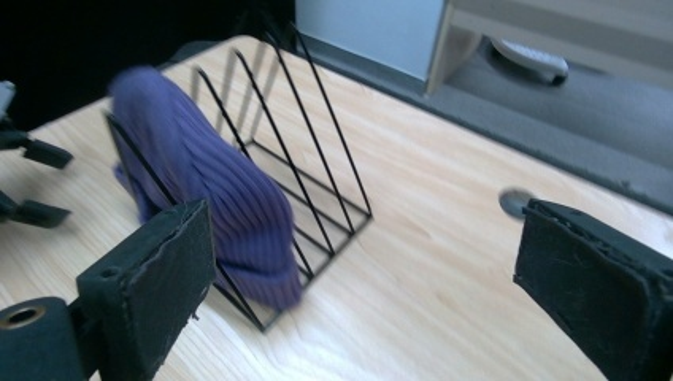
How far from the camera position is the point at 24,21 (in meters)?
1.066

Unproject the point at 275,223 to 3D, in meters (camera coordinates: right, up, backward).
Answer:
(-0.042, -0.023, -0.237)

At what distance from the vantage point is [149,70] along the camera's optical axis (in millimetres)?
212

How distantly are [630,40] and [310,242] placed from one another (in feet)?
4.031

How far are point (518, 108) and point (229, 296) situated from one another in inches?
60.21

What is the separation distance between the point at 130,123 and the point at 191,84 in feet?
1.080

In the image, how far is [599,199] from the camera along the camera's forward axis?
1.292 ft

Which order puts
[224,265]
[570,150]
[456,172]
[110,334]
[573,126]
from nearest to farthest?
[110,334] < [224,265] < [456,172] < [570,150] < [573,126]

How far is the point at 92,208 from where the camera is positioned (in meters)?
0.372

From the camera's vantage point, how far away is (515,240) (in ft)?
1.162

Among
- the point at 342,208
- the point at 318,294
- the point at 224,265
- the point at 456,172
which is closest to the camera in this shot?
the point at 224,265

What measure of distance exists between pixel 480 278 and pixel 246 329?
0.217m

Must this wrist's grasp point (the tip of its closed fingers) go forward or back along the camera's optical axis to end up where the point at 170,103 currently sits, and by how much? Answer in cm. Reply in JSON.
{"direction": "forward", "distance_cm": 8.9}

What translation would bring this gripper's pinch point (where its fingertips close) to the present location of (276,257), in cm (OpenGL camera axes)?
(-5.2, -4.3, -13.9)

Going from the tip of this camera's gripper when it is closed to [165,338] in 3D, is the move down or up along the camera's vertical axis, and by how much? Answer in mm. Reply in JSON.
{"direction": "down", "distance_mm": 23}

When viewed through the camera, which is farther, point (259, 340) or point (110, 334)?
point (259, 340)

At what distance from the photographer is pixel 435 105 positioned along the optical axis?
1.486m

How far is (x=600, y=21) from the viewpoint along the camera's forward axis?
1033 millimetres

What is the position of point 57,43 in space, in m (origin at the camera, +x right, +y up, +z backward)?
(-0.950, 0.501, -1.170)

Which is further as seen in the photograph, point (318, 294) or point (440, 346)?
point (318, 294)

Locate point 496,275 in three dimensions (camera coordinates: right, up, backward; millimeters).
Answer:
(153, -81, -328)

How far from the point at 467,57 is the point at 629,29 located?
0.787 meters

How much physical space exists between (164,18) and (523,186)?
153.4 cm

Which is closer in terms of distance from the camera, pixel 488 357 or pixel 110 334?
pixel 110 334

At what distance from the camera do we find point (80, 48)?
123.1 cm

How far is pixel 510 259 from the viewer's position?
0.339m

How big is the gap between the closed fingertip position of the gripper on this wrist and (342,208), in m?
0.238
